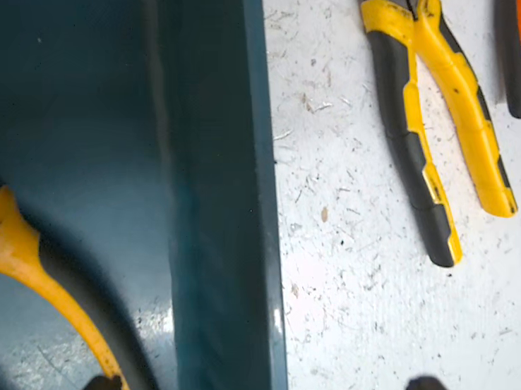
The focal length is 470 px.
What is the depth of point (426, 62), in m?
0.219
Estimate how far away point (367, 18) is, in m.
0.204
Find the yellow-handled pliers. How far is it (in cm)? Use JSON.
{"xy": [402, 6], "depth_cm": 20.1}
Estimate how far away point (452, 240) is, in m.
0.222
